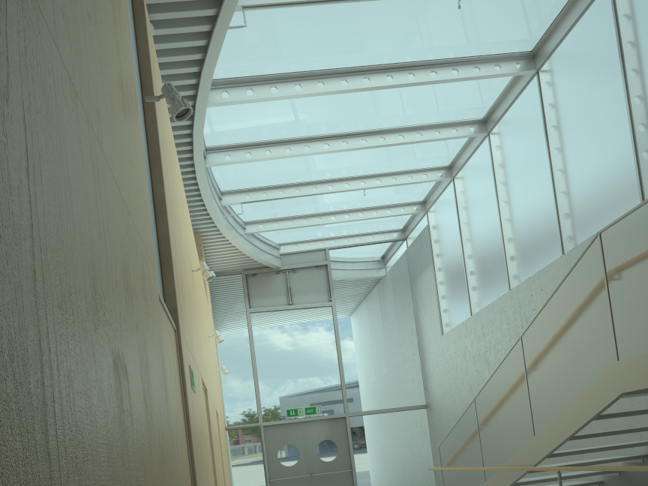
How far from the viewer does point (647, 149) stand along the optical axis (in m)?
7.02

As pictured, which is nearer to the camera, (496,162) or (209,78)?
(209,78)

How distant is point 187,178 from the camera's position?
10001mm

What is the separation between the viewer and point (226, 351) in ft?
47.2

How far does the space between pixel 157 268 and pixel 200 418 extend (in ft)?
4.90

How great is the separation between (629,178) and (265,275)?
9.25m

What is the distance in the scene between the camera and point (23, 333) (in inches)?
33.8

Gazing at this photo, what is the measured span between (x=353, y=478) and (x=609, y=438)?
756 cm

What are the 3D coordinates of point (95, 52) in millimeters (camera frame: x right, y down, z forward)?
(-618, -492, 1962)

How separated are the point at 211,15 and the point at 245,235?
700 cm

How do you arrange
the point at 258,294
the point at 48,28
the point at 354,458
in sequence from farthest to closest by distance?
the point at 258,294 > the point at 354,458 > the point at 48,28

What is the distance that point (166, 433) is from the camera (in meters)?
2.33

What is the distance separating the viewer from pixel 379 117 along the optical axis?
33.9 ft

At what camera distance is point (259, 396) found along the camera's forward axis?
14.1 m

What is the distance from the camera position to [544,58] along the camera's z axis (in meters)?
9.21

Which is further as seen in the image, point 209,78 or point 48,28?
point 209,78

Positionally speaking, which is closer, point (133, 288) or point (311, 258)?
point (133, 288)

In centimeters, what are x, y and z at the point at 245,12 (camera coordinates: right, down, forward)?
(-80, -228, 757)

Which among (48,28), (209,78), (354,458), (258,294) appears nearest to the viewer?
(48,28)

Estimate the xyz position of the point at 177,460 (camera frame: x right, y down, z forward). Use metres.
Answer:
(-0.69, 1.00, 2.86)

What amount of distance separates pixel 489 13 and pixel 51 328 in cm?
823

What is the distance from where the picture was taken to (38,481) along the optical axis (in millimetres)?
797

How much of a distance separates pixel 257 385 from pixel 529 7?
9026 mm
